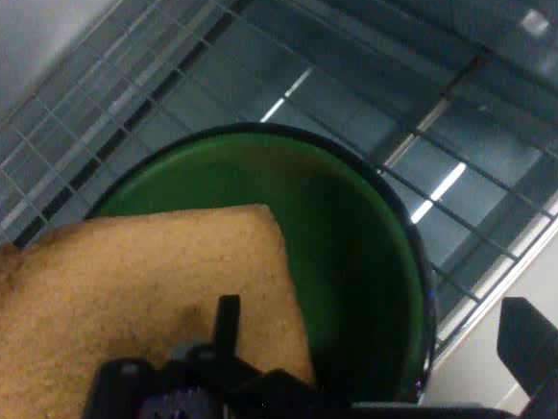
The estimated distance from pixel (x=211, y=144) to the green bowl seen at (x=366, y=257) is 78 mm.
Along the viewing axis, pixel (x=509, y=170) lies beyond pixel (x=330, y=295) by 51 mm.
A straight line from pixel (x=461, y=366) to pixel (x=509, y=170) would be 101 mm long.
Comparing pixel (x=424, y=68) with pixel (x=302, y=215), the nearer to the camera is pixel (x=302, y=215).
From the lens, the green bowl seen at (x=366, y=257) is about 221 mm away.
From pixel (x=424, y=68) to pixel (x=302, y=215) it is 125 mm.
